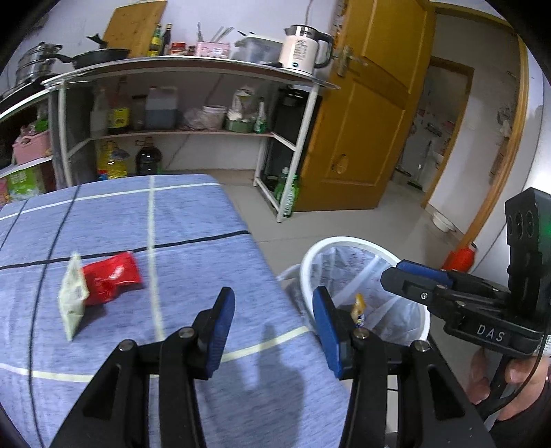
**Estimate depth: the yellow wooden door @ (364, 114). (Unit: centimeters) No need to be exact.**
95 cm.

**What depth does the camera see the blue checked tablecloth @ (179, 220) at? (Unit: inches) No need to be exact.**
11 in.

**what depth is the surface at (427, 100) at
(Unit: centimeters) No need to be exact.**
197 cm.

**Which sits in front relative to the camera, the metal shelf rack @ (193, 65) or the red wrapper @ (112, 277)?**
The red wrapper.

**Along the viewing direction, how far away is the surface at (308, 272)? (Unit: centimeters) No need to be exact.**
29 cm.

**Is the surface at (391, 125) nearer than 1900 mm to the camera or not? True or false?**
True.

